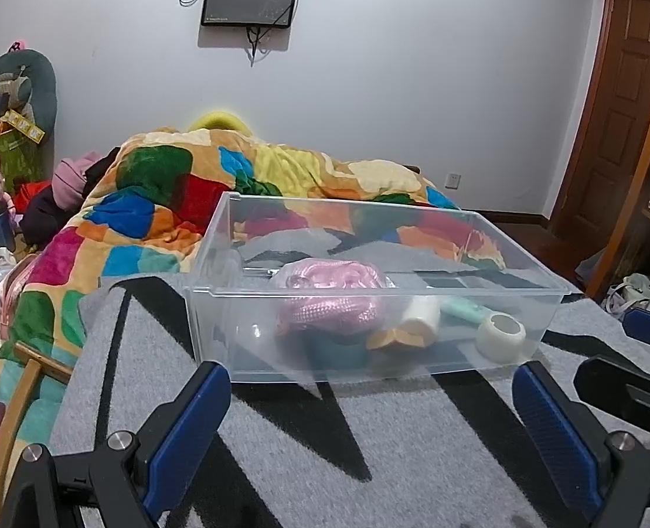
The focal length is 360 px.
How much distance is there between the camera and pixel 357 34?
1456mm

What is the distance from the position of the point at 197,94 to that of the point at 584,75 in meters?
2.37

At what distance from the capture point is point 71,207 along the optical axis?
744mm

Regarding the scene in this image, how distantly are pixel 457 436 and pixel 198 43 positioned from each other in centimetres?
171.3

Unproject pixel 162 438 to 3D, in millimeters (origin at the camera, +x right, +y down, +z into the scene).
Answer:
(-40, 41, 73)

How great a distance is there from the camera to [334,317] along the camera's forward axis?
0.648 feet

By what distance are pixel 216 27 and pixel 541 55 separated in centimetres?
184.1

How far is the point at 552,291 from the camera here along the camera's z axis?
21.8 cm

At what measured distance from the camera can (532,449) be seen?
0.17 m

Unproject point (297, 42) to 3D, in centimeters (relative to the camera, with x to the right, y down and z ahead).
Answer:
(-15.6, -101.2, 142.9)

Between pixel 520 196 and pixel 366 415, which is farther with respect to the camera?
pixel 520 196

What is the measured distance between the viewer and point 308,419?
198 mm

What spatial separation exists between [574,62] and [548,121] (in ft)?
1.58

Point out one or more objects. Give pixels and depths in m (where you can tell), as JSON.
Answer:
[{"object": "coiled pink rope", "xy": [331, 305]}, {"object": "colourful quilt", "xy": [167, 190], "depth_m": 0.645}, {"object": "clear plastic bin", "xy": [232, 238]}, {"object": "tan block", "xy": [398, 337], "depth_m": 0.213}, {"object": "white tape roll", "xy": [499, 335], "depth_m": 0.229}, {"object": "white bottle", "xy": [421, 316], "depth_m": 0.206}]

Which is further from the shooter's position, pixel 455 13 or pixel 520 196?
pixel 520 196

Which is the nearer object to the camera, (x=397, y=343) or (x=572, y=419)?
(x=572, y=419)

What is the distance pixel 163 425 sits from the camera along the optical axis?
0.254ft

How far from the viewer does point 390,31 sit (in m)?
1.47
